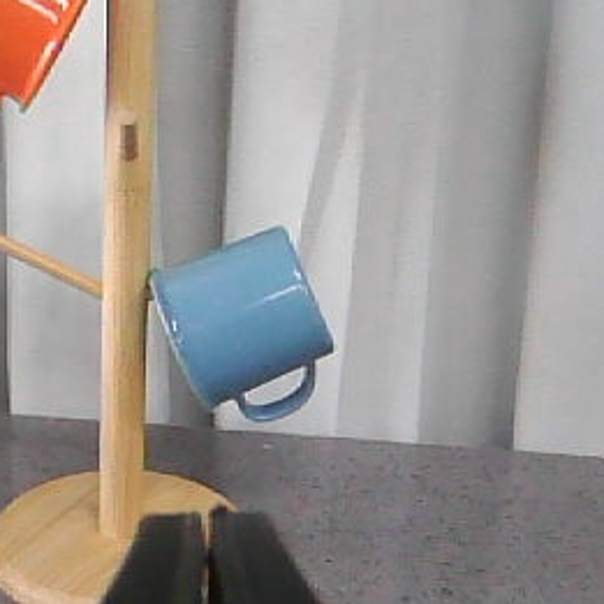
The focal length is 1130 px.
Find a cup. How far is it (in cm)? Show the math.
Position in the image: (241, 313)
Edge pixels: (178, 359), (317, 307)
Span in the image = sqrt((317 - 178)^2 + (359 - 307)^2) = 148 px
Real span ≈ 6.6 cm
Depth = focal length * real span / span in the image = 1130 * 6.6 / 148 = 50.4 cm
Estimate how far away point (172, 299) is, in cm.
50.0
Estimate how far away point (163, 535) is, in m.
0.106
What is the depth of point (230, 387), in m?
0.509
